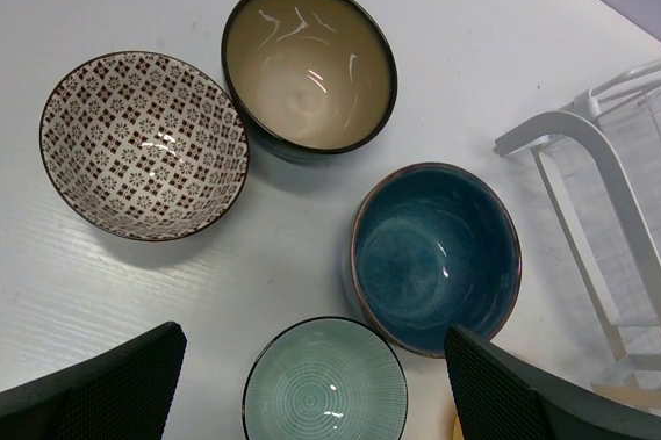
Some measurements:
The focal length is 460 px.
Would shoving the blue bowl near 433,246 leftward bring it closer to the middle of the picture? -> yes
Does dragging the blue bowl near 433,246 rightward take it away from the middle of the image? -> yes
